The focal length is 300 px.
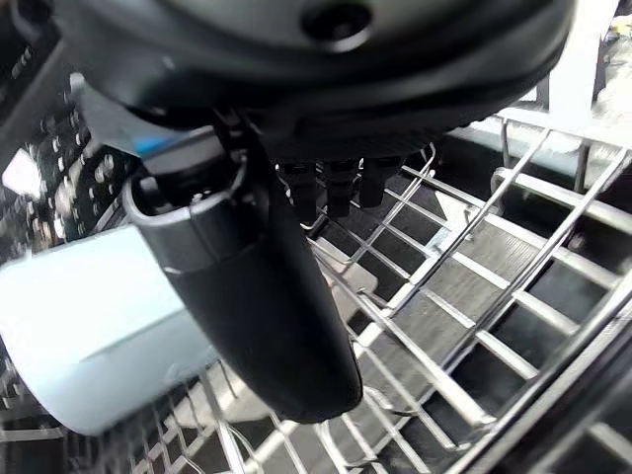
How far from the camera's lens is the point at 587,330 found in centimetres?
9.5

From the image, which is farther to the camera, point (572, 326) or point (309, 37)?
point (572, 326)

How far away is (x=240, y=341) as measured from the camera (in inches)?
2.52

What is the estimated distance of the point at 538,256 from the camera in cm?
13.5

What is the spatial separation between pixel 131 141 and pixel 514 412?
133 mm

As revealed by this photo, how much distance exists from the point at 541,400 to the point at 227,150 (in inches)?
4.76

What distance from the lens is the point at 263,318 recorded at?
62mm

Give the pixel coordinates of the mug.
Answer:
(90, 336)

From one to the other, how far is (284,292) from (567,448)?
11.3 centimetres

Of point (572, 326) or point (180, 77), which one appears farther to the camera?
point (572, 326)

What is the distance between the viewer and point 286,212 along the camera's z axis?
0.06m

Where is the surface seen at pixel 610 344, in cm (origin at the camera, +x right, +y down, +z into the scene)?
(9.5, 3.1, 9.4)

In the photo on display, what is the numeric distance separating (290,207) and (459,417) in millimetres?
113

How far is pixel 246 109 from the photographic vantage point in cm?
5.0

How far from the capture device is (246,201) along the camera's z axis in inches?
2.06

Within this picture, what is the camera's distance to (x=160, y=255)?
0.05 meters

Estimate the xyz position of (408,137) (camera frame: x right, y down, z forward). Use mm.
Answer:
(19, -22, 61)

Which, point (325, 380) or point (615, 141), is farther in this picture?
point (615, 141)
